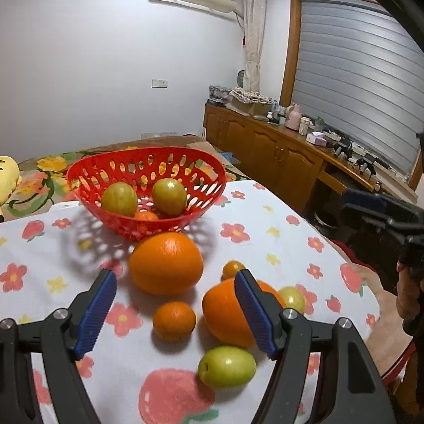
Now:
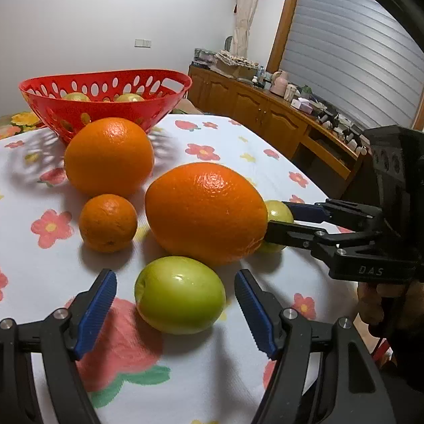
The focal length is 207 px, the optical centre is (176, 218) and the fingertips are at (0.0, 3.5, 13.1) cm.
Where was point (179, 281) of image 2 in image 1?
[229, 365]
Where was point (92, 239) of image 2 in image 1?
[166, 336]
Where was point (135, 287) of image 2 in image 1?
[200, 367]
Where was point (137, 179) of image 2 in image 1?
[190, 283]
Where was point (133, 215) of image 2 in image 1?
[193, 317]
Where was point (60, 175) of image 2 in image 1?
[118, 267]
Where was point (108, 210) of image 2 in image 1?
[178, 318]
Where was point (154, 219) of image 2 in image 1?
[209, 318]
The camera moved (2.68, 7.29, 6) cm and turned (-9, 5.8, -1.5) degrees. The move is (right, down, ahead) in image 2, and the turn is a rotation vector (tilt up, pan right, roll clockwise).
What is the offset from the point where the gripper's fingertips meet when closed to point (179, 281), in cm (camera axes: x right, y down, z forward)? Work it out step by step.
Same point in image 1: (229, 365)
Lens distortion: too large to triangulate
Estimated depth ≈ 10.5 cm
Right of the camera = (x - centre x) * depth / focal length = (179 - 176) * 10.5 / 207 = 0.2 cm
Down from the camera = (y - centre y) * depth / focal length = (281 - 218) * 10.5 / 207 = 3.2 cm
From the fingertips = (right, down, depth) - fingertips = (0.2, 3.2, 10.5) - (0.0, 3.5, 13.1) = (0.2, -0.3, -2.6) cm
Between the fingers? yes
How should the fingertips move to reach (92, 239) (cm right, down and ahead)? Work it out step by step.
Same point in image 1: (166, 336)
Lens distortion: too large to triangulate
Estimated depth ≈ 13.7 cm
Right of the camera ≈ -6.0 cm
Down from the camera ≈ 1.5 cm
From the fingertips = (right, down, depth) - fingertips = (-6.0, 1.5, 13.7) - (0.0, 3.5, 13.1) = (-6.0, -2.0, 0.6) cm
Between the fingers? no
